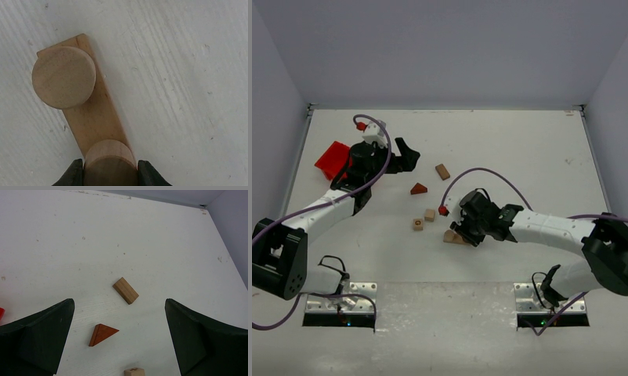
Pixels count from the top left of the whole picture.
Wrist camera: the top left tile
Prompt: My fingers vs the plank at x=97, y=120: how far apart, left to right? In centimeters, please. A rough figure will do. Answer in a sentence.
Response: Lining my fingers up with the plank at x=97, y=120 takes a sideways move of 1 centimetre left.

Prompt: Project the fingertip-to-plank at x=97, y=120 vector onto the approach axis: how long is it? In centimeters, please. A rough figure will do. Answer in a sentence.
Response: The forward distance from the fingertips along the gripper's pointing direction to the plank at x=97, y=120 is 2 centimetres.

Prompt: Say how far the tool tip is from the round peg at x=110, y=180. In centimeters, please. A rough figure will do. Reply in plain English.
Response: Straight-line range from the fingertips to the round peg at x=110, y=180: 2 centimetres.

